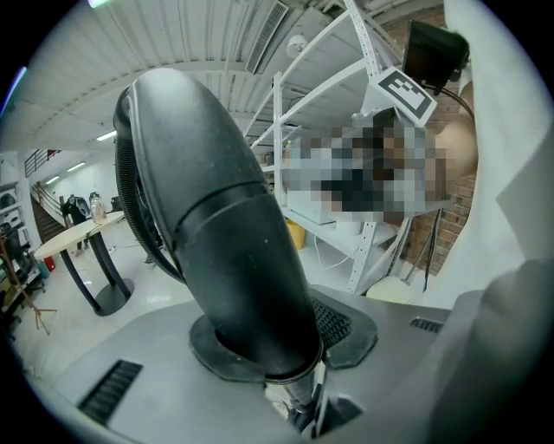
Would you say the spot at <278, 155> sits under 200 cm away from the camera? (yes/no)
Yes.
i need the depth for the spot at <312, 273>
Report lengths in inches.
Approx. 40.5 in.
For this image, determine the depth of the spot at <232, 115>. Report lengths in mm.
Approx. 3054 mm.
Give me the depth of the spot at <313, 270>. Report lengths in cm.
Approx. 105.2 cm.
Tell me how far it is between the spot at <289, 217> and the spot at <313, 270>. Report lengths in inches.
Approx. 20.2 in.
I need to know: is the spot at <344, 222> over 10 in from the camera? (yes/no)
Yes.
